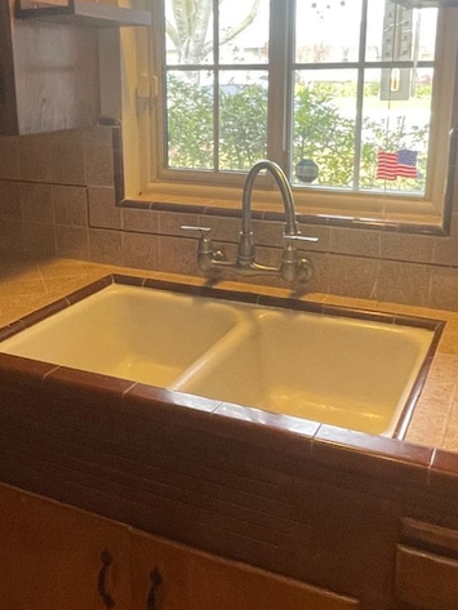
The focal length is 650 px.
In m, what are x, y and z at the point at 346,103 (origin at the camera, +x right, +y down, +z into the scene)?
(0.29, -0.51, 1.60)

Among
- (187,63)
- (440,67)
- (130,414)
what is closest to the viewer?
(130,414)

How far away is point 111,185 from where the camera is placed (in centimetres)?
178

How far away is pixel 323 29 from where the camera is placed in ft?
5.14

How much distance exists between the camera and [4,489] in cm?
131

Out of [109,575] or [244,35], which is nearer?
[109,575]

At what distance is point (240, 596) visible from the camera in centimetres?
113

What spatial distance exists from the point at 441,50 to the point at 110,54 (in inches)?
33.2

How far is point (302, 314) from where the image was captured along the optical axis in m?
1.55

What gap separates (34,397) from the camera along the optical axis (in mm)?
1201

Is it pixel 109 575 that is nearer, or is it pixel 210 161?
pixel 109 575

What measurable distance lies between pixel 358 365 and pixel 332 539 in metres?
0.54

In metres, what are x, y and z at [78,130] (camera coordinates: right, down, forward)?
(-0.42, -0.49, 1.77)

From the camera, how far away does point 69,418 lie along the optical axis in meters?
1.19

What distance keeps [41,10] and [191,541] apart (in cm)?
114

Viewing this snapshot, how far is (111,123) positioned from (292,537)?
3.81 feet

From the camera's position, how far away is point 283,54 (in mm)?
1620

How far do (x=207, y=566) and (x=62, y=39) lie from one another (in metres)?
1.23

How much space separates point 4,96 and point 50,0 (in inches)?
10.5

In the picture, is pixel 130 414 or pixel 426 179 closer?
pixel 130 414

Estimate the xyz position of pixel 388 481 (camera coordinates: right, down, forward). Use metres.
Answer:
(0.22, 0.25, 0.96)

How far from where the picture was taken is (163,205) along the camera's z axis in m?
1.74

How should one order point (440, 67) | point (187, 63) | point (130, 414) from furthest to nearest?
point (187, 63) > point (440, 67) > point (130, 414)
